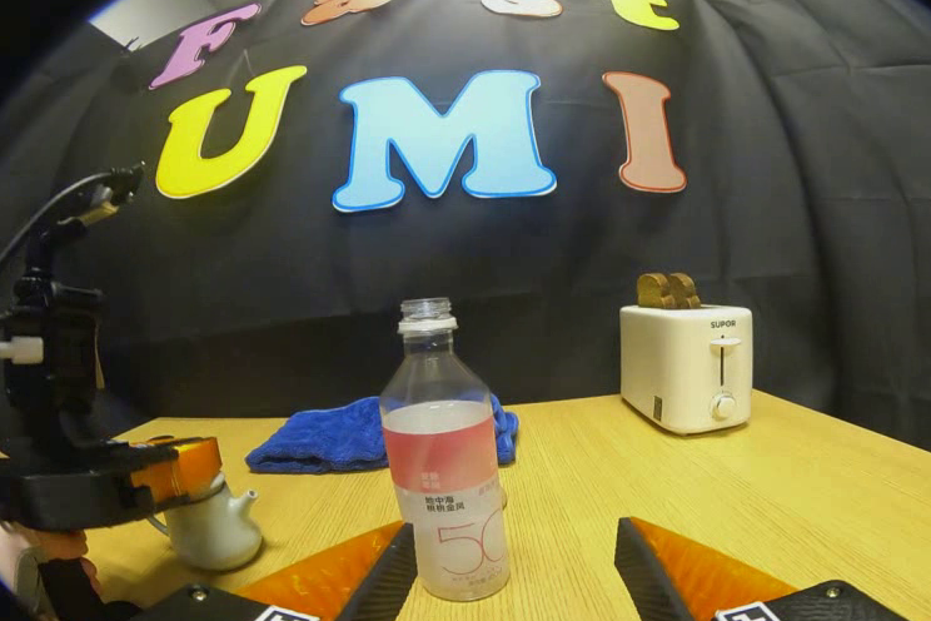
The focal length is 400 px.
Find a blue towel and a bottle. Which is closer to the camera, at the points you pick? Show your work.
Blue towel: at (329, 438), depth ≈ 41.8 cm
Bottle: at (436, 407), depth ≈ 18.0 cm
Comparison: 18.0 < 41.8
Answer: bottle
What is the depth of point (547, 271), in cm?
62.4
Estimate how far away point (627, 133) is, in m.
0.60
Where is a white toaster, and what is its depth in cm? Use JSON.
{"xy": [686, 344], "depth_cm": 41.6}
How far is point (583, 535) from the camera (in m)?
0.27
